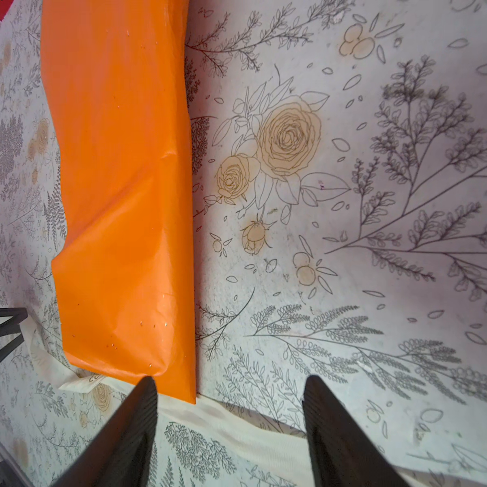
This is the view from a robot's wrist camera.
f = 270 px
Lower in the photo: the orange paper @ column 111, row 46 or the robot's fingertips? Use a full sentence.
In the photo, the robot's fingertips appear lower than the orange paper @ column 111, row 46.
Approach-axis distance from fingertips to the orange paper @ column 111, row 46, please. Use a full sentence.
Counting only the direction the gripper points, the orange paper is ahead of the jaw tips by 17.8 cm.
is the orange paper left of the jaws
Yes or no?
yes
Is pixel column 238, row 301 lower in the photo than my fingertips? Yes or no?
No.
